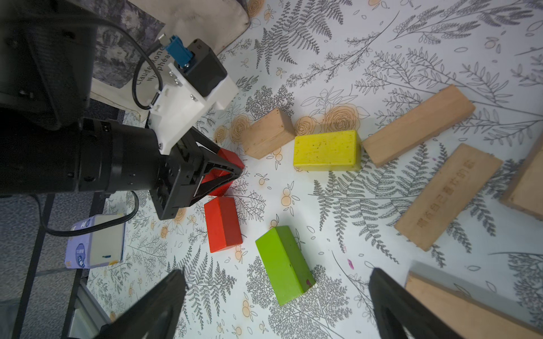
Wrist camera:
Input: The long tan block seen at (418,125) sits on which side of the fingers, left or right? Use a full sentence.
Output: To bring the tool in line with the long tan block seen at (418,125), nudge it right.
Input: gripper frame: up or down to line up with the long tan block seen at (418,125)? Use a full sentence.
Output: For pointing at the long tan block seen at (418,125), the required vertical shift in the end effector's frame is up.
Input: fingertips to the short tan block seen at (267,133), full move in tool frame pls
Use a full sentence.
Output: The TCP reaches the short tan block seen at (267,133) after a tool-frame translation of 9 mm left, 25 mm up and 153 mm forward.
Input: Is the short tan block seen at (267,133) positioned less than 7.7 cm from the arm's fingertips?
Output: no
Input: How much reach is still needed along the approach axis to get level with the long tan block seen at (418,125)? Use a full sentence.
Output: The along-axis distance from the fingertips to the long tan block seen at (418,125) works out to 93 mm.
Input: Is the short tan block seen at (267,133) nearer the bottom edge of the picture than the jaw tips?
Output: No.
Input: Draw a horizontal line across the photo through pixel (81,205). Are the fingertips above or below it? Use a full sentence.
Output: In the photo, the fingertips are below pixel (81,205).
